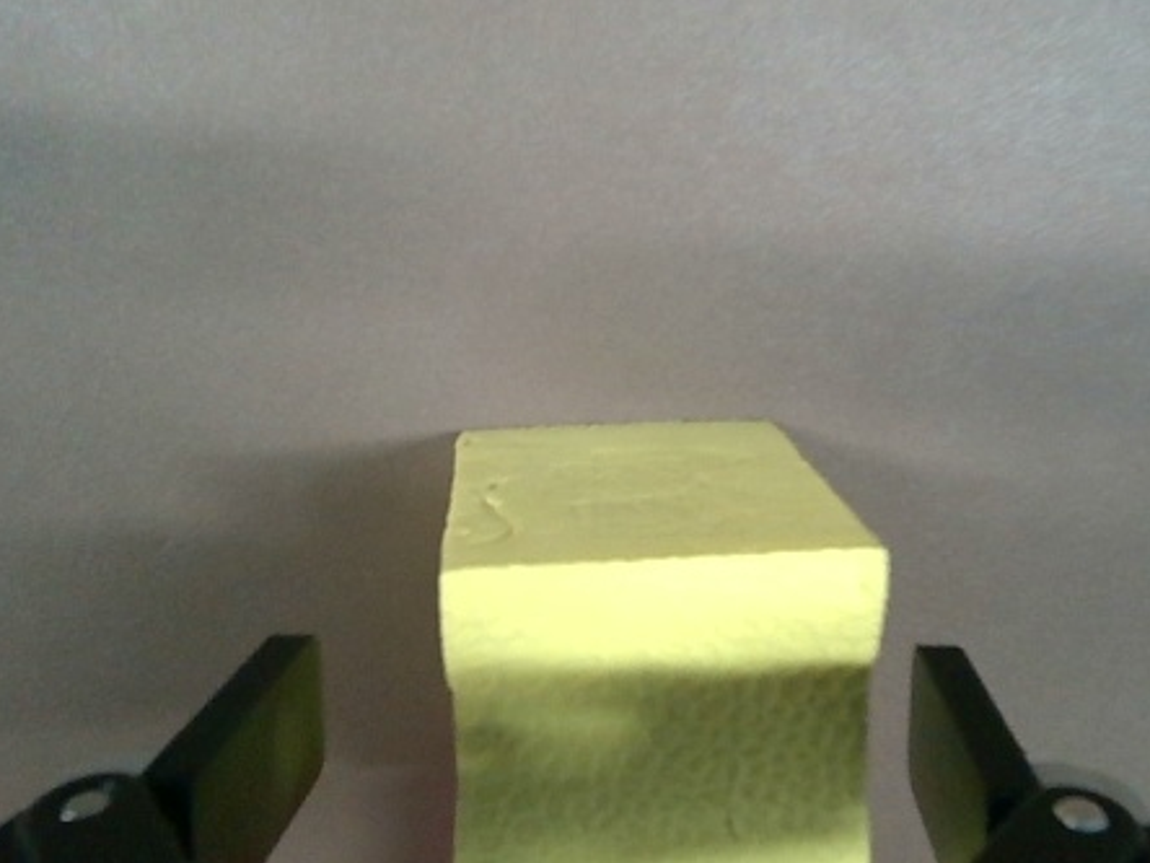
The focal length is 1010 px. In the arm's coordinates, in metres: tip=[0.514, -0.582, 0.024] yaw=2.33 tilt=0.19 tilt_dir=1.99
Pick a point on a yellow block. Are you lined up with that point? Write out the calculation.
Yellow block: pixel (659, 672)
Going straight down, the gripper lands at: (618, 696)
Error right in the picture ≈ 0.002 m
Error up in the picture ≈ 0.023 m
Picture right, in the arm's axes = (cos(yaw), sin(yaw)) = (cos(2.33), sin(2.33)) = (-0.688, 0.725)
Picture up, in the arm's axes = (-sin(yaw), cos(yaw)) = (-0.725, -0.688)
Move = error right × picture right + error up × picture up = 0.002 × (-0.688, 0.725) + 0.023 × (-0.725, -0.688) = (-0.018, -0.014) m
Target = tip + move = (0.514, -0.582) + (-0.018, -0.014) = (0.496, -0.596) m
Distance to move = √((-0.018)² + (-0.014)²) = 0.023 m
Lined up (within 0.02 m)? 0.023 ≥ 0.02, so no
